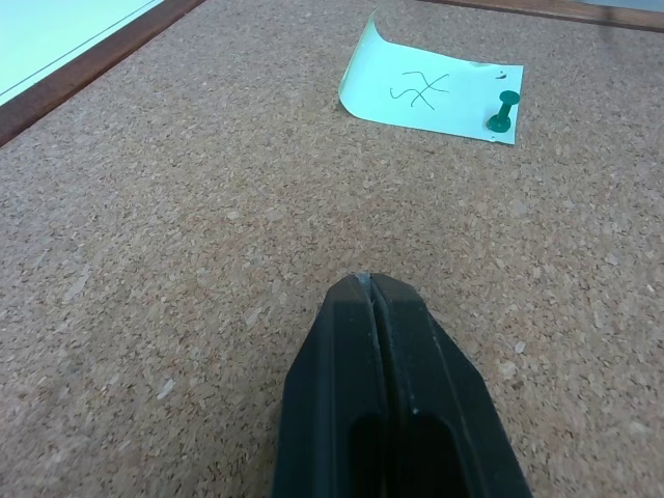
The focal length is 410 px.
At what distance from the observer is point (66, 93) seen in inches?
6.48

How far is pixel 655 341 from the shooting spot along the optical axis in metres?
0.097

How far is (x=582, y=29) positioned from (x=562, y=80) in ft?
0.175

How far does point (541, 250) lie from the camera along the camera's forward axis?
0.374 feet

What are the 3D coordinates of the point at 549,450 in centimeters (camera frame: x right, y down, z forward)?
(4.5, 4.1, 8.3)

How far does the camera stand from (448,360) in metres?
0.069

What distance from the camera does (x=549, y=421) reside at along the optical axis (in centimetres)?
8.6

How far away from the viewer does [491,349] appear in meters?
0.096

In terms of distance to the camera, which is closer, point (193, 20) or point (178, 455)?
point (178, 455)

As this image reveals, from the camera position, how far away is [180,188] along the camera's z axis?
131 mm

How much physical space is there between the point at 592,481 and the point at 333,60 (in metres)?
0.172

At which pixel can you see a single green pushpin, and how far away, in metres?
(503,111), 0.145 metres

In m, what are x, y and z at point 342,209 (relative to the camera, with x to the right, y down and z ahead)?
(0.003, -0.013, 0.124)

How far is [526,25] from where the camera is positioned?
201 mm

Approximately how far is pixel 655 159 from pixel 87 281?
18.3 cm

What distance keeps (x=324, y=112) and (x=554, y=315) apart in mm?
106

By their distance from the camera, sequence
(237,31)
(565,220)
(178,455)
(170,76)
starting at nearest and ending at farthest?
(178,455) < (565,220) < (170,76) < (237,31)

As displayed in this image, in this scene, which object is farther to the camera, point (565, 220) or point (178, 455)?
point (565, 220)
